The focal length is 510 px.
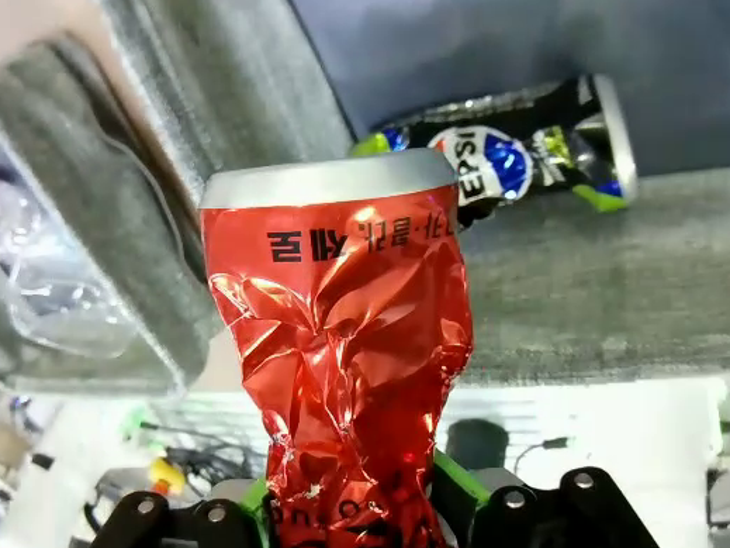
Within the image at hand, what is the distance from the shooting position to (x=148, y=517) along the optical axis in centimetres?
9.5

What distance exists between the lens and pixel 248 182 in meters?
0.097

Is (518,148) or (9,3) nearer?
(518,148)

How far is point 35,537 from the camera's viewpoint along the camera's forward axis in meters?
0.556

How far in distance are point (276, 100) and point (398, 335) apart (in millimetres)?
158

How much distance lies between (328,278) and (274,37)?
153 millimetres

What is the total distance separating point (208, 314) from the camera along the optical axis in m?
0.312

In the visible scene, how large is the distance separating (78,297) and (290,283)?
0.867ft

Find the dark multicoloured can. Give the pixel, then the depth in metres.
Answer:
[502,151], 0.179 metres

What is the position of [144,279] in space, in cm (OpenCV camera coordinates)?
(-12.2, 0.2, 26.7)

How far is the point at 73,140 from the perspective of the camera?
0.751ft

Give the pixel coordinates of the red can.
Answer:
(345, 385)

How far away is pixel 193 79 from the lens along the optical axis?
0.606 ft

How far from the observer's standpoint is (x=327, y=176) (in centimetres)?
9.4

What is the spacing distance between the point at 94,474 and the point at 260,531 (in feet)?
2.502

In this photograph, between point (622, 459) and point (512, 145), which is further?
point (622, 459)

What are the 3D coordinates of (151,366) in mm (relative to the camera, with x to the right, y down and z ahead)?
(-148, 63, 332)

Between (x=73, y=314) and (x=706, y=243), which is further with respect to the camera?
(x=73, y=314)

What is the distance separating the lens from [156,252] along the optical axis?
0.280 meters
